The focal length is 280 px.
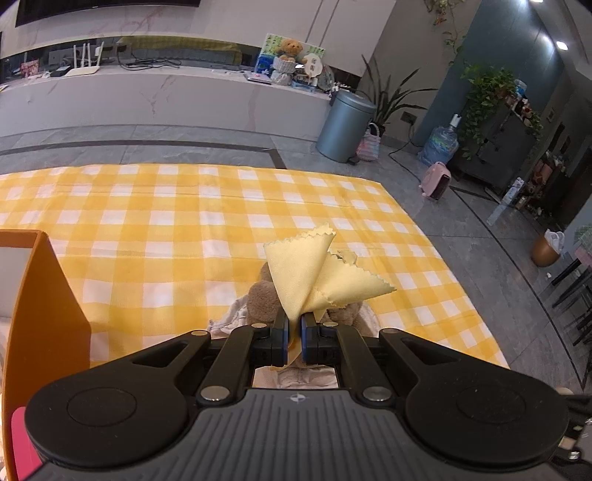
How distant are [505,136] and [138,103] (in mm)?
2987

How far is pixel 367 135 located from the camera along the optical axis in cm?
159.1

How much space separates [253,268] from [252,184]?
158 mm

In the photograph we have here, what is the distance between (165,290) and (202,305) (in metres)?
0.038

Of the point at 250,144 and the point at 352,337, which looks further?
the point at 250,144

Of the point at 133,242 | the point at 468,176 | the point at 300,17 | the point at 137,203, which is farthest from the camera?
the point at 468,176

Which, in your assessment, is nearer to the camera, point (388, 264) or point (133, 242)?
point (133, 242)

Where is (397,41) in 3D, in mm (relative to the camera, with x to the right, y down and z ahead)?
(703, -1440, 1433)

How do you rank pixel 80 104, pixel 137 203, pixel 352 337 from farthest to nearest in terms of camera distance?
pixel 80 104, pixel 137 203, pixel 352 337

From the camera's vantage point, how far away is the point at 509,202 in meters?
2.665

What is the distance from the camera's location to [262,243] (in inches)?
12.44

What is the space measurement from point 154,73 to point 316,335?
1.471 metres

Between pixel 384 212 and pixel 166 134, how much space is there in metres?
1.196

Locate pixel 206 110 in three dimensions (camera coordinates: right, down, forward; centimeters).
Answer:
(-48.1, -73.0, 128.3)

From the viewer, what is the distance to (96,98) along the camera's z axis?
97.5cm

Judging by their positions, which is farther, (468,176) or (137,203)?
(468,176)

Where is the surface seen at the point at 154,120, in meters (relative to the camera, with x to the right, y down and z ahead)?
(-0.752, -0.680, 1.210)

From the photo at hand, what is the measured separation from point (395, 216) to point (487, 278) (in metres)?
1.159

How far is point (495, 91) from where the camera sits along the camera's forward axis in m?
1.651

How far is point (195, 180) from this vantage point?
1.186ft

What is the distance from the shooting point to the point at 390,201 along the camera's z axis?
0.514 m

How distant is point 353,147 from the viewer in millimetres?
1500

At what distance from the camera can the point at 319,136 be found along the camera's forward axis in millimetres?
1619
